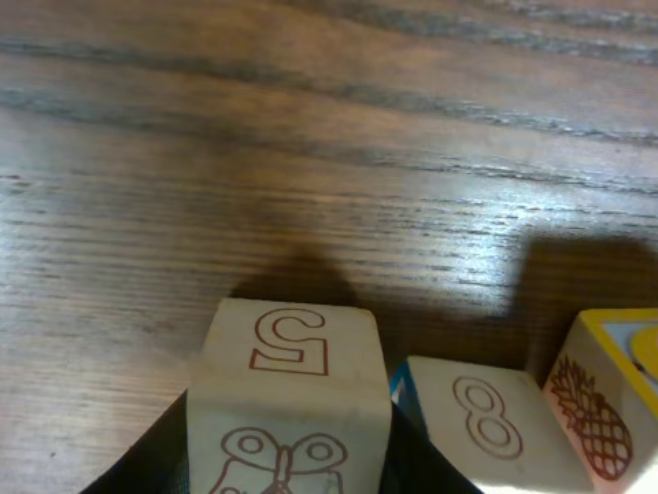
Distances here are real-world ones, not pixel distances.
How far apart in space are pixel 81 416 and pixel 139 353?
3.1 cm

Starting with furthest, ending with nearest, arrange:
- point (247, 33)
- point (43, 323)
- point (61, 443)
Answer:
point (61, 443) → point (43, 323) → point (247, 33)

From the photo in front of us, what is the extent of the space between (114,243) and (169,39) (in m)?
0.04

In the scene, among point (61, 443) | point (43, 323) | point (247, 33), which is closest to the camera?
point (247, 33)

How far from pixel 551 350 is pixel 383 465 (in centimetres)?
5.5

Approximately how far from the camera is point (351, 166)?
77mm

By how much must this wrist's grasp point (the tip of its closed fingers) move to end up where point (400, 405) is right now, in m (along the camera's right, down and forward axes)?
(0.025, 0.000, 0.004)

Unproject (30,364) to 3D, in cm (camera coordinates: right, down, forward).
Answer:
(-7.0, 2.8, 9.8)

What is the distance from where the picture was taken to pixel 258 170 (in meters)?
0.08

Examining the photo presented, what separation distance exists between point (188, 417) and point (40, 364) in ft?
0.18

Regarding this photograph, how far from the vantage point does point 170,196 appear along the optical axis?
7.7 cm

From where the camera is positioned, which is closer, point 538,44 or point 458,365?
point 538,44

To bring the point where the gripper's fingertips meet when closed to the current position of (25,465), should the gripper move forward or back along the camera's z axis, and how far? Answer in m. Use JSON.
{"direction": "forward", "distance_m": 0.026}

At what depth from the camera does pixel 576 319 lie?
0.10 m

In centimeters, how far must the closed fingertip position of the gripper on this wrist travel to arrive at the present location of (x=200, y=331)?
2.4

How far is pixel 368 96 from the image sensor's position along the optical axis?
7.1cm

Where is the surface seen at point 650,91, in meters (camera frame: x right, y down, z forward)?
(0.050, -0.024, 0.074)

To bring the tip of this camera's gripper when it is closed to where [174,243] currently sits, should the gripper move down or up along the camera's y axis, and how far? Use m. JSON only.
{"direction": "up", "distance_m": 0.035}

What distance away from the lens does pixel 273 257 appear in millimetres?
86

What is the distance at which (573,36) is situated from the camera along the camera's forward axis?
0.07 meters

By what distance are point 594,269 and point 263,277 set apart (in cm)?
6.6

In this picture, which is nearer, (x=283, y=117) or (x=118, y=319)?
(x=283, y=117)

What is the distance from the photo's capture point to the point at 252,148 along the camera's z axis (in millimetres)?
74

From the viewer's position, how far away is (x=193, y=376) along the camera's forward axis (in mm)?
71

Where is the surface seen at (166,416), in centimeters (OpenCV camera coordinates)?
(-2.8, 2.9, 7.3)

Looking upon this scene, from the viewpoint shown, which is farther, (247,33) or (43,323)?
(43,323)
